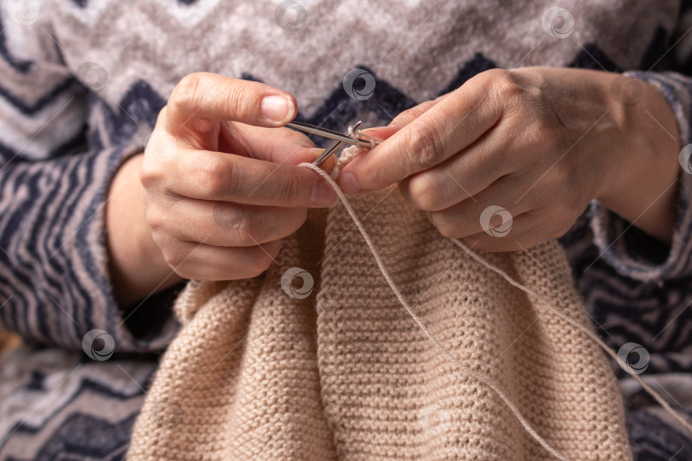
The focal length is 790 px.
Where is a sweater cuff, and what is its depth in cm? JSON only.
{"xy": [107, 312], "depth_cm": 43.5}
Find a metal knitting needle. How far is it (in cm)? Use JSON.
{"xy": [330, 134], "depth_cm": 34.0}
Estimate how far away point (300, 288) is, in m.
0.382
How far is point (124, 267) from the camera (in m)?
0.438
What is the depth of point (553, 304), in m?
0.374
